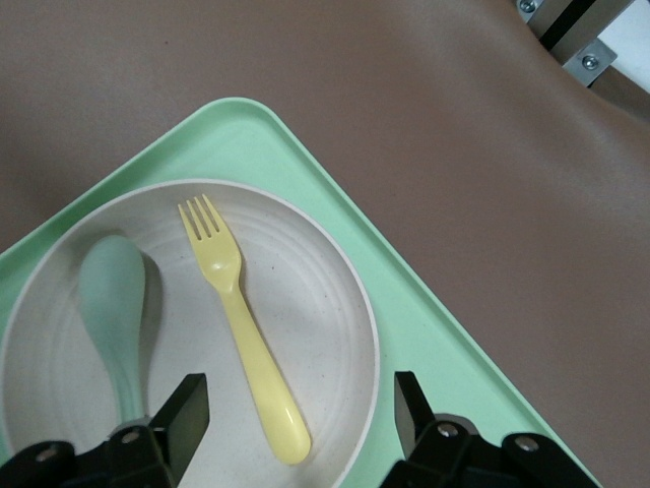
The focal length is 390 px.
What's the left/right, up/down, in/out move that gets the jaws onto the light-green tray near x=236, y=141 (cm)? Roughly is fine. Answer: Left 5 cm; up 12 cm; forward 11 cm.
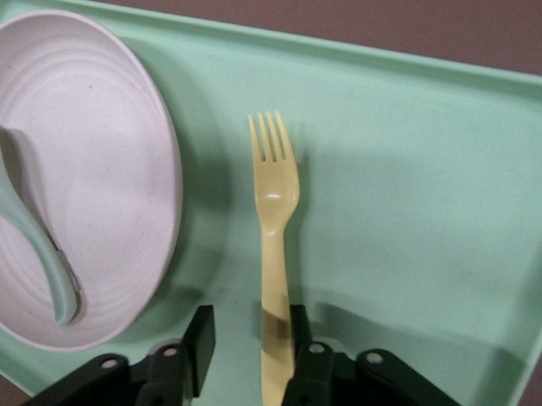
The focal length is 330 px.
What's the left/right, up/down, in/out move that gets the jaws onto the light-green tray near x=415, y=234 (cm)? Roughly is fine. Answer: Right 7 cm; up 5 cm; back 1 cm.
